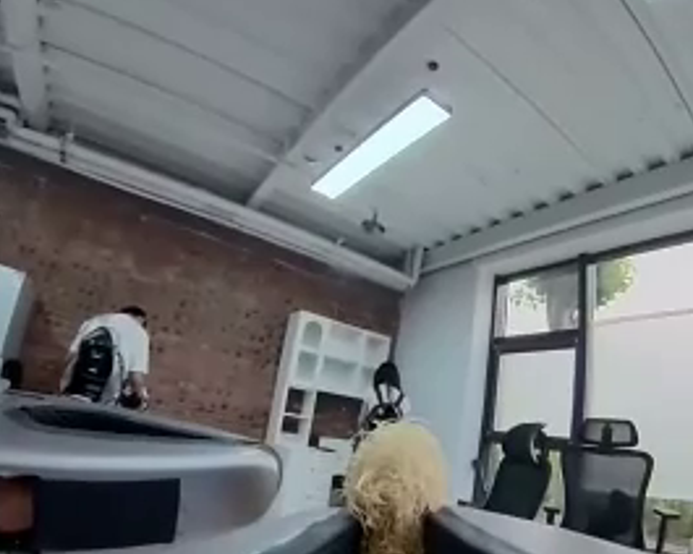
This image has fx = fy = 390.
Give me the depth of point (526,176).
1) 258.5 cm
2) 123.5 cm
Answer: 1) 258.5 cm
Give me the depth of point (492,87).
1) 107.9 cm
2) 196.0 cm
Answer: 2) 196.0 cm
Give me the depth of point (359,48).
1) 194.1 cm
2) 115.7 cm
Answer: 1) 194.1 cm
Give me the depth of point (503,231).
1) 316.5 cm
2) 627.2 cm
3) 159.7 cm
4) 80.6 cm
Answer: 1) 316.5 cm
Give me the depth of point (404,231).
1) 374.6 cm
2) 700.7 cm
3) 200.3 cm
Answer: 1) 374.6 cm
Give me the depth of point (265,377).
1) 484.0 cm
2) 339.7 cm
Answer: 2) 339.7 cm
